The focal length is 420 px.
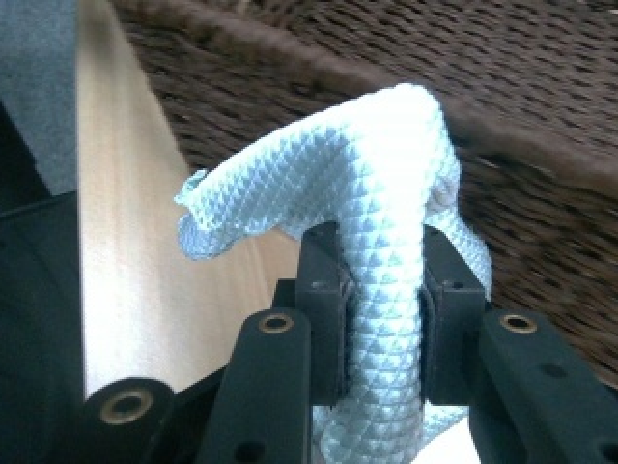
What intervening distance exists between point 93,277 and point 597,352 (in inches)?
8.95

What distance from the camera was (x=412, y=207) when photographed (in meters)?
0.078

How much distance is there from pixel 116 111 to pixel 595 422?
27.3 cm

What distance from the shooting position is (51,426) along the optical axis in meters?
0.247

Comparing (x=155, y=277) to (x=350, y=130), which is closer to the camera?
(x=350, y=130)

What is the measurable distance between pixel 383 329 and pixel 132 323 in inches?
6.36

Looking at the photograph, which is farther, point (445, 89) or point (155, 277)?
point (445, 89)

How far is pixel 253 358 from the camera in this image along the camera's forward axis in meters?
0.062

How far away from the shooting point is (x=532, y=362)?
58 millimetres

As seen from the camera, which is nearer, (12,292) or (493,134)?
(493,134)

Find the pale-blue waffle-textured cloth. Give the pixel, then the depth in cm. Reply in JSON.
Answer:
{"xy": [379, 174], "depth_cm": 7.8}

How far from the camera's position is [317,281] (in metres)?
0.075

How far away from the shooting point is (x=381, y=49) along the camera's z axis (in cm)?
27.5

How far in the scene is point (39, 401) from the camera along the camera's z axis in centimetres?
25.3

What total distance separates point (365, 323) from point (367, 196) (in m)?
0.024

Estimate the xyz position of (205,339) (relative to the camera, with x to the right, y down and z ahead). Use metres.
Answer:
(-0.048, 0.050, 0.200)

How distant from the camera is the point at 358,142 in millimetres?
79

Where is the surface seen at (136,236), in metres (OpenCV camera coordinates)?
(-0.089, 0.002, 0.222)
